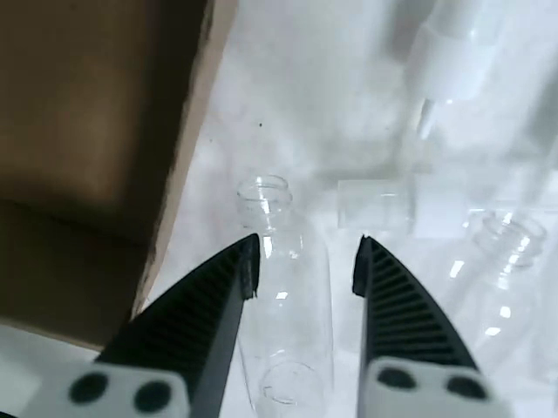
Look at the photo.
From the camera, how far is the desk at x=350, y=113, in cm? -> 13.9
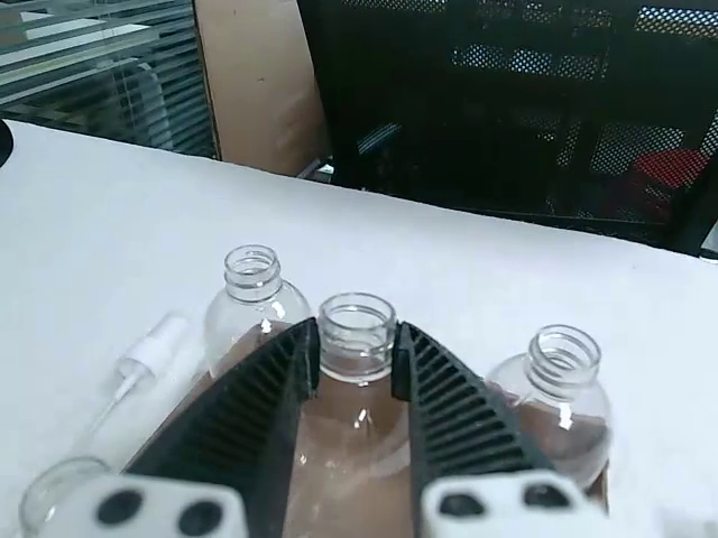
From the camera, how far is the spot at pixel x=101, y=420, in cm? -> 25.9
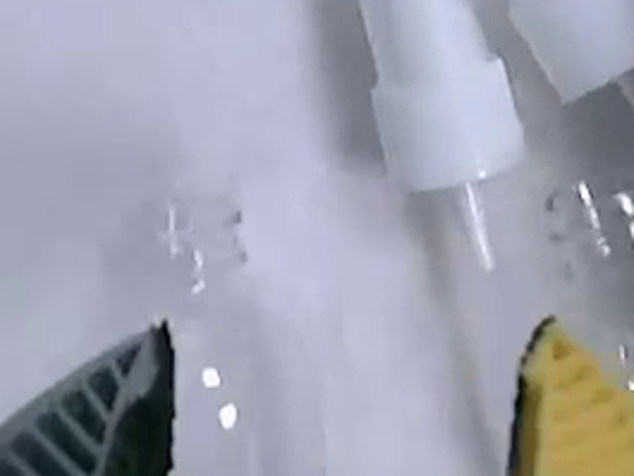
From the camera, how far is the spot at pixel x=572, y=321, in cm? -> 20.9
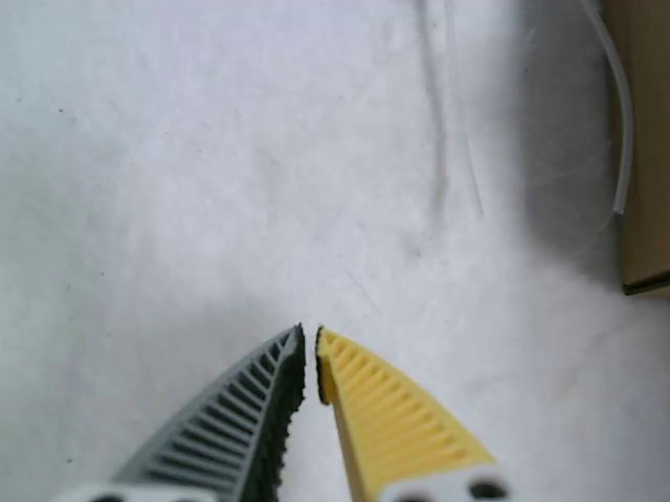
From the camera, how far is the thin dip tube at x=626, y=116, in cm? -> 15.7
